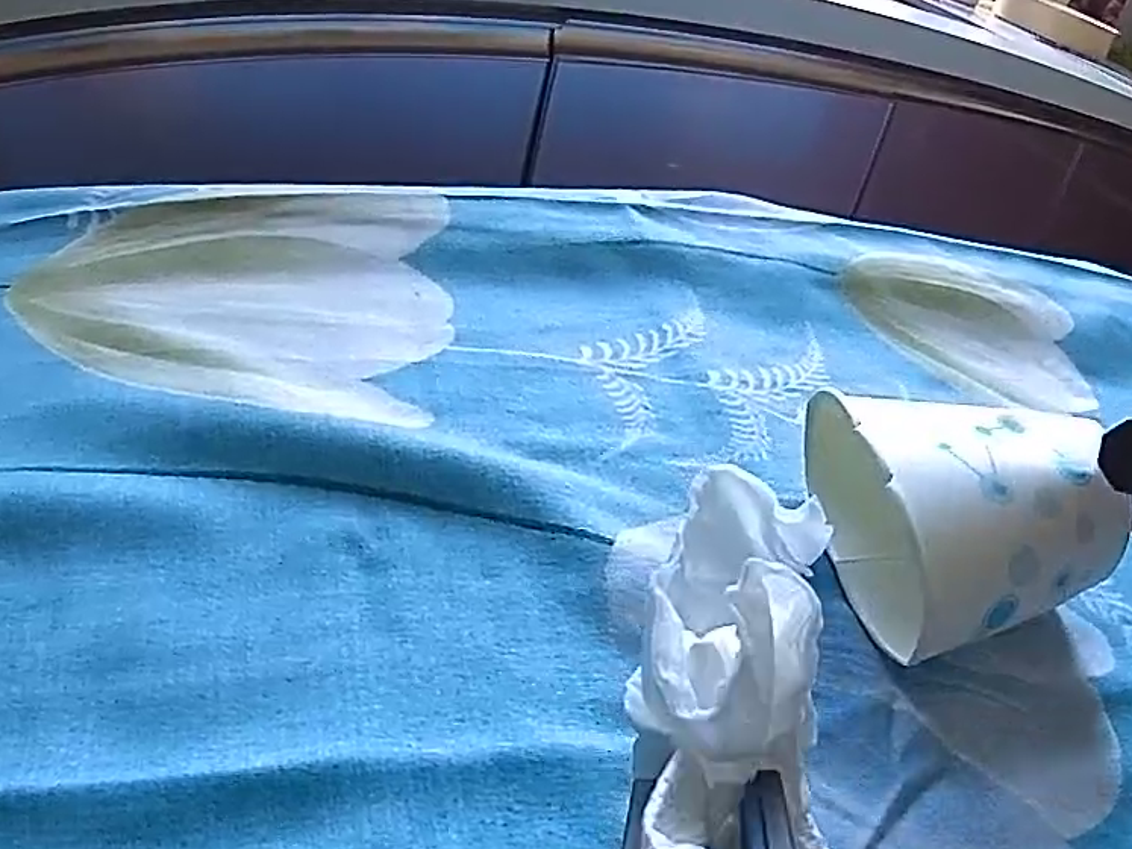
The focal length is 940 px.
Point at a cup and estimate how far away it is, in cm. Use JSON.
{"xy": [972, 519], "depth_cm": 20.5}
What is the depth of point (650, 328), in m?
0.32
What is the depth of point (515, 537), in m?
0.23
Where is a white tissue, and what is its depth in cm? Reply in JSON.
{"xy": [735, 620], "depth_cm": 12.5}
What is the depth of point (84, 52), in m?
0.37
